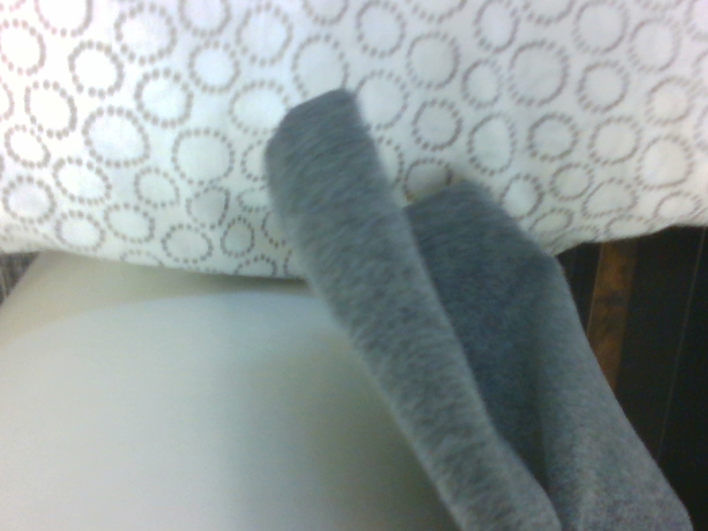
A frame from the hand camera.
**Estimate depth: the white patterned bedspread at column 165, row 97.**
about 21.8 centimetres

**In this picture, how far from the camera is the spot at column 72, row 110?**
about 21.9 centimetres

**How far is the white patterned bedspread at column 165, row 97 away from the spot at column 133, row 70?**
about 1.1 centimetres

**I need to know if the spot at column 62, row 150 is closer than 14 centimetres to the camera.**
no

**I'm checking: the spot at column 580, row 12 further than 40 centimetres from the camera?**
no

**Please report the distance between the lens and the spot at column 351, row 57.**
about 22.0 centimetres

